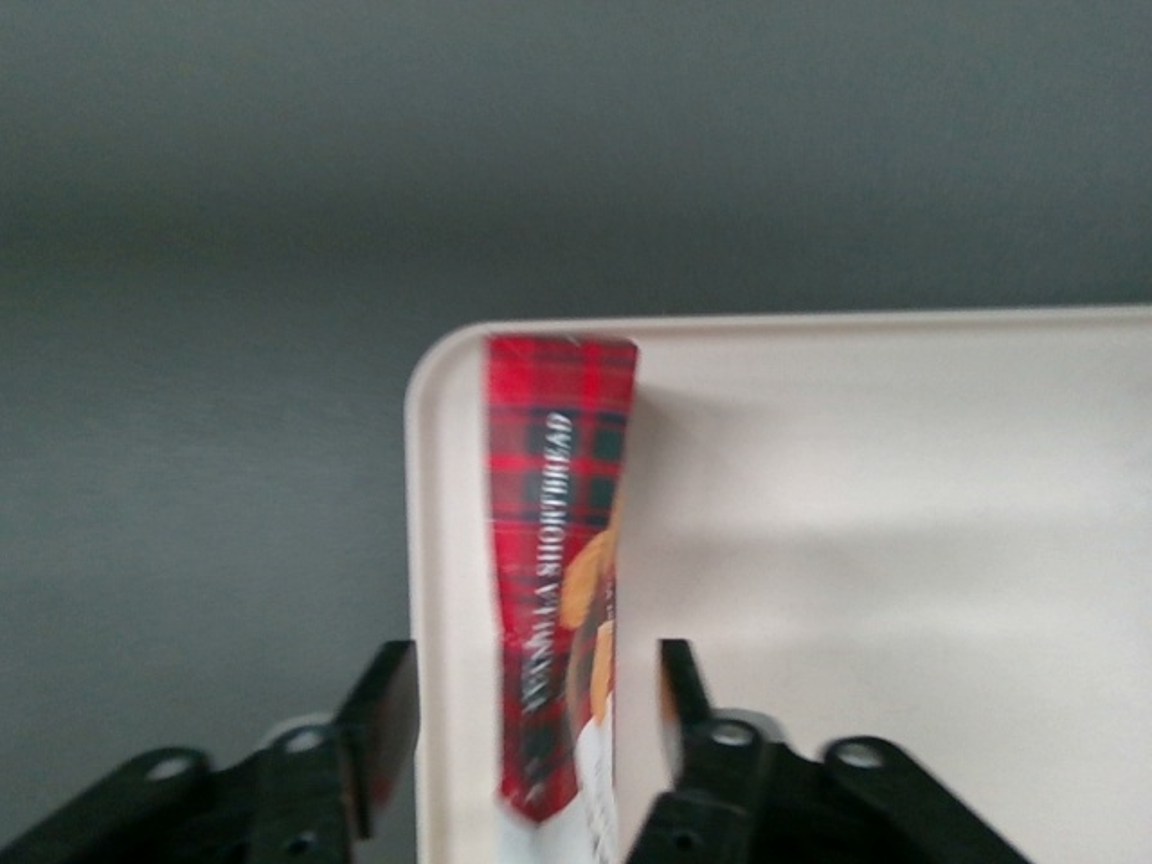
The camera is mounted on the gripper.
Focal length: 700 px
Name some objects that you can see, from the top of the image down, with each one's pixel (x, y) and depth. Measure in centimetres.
red plaid shortbread packet: [558, 407]; 14.9 cm
white plastic tray: [931, 535]; 28.5 cm

